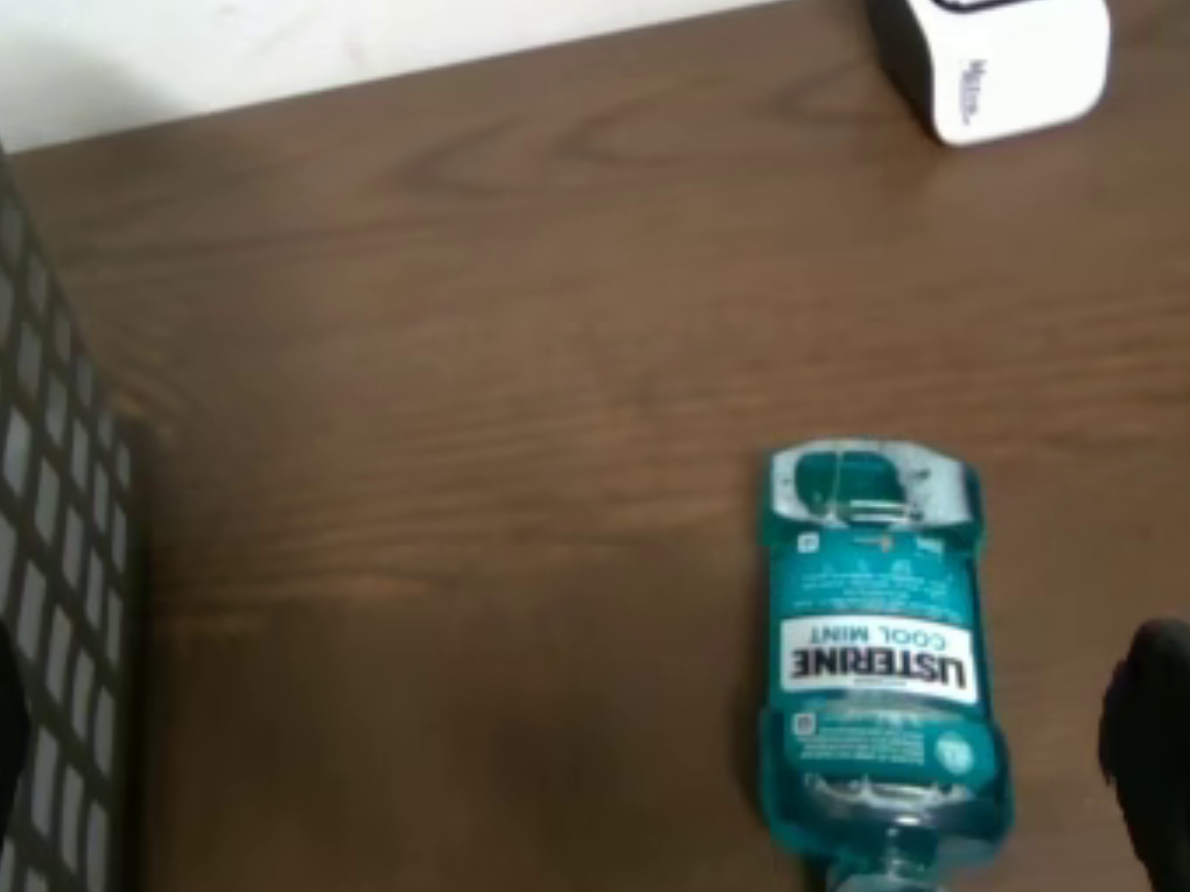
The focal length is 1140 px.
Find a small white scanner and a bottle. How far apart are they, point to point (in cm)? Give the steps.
Small white scanner: pixel (985, 5), depth ≈ 53.0 cm
Bottle: pixel (883, 764), depth ≈ 31.9 cm
Difference across the image ≈ 28.7 cm
Depth difference = 53.0 - 31.9 = 21.1 cm
Distance = sqrt(difference across the image^2 + depth difference^2) = sqrt(28.7^2 + 21.1^2) = 35.6 cm
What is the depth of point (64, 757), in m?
0.305
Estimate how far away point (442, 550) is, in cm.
43.5
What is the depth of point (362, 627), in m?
0.417
